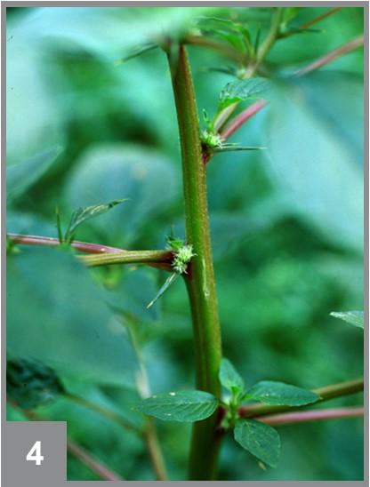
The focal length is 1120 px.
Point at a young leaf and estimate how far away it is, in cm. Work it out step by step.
Location: (180, 406)
Edges: (134, 407), (218, 403)
Apparent size = √((218 − 134)² + (407 − 403)²) = 84 px
Real size ≈ 3.2 cm
Distance from the camera = focal length × real size ÷ apparent size = 1120 × 3.2 ÷ 84 = 42.7 cm
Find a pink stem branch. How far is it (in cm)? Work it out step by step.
Location: (101, 250)
Edges: (7, 235), (171, 262)
Apparent size = √((171 − 7)² + (262 − 235)²) = 166 px
Real size ≈ 6.3 cm
Distance from the camera = focal length × real size ÷ apparent size = 1120 × 6.3 ÷ 166 = 42.5 cm
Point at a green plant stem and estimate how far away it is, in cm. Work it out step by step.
Location: (197, 270)
Edges: (183, 46), (212, 476)
Apparent size = √((212 − 183)² + (476 − 46)²) = 431 px
Real size ≈ 16.8 cm
Distance from the camera = focal length × real size ÷ apparent size = 1120 × 16.8 ÷ 431 = 43.7 cm
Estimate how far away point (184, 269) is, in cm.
42.1
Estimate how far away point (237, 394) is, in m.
0.446
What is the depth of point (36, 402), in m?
0.490
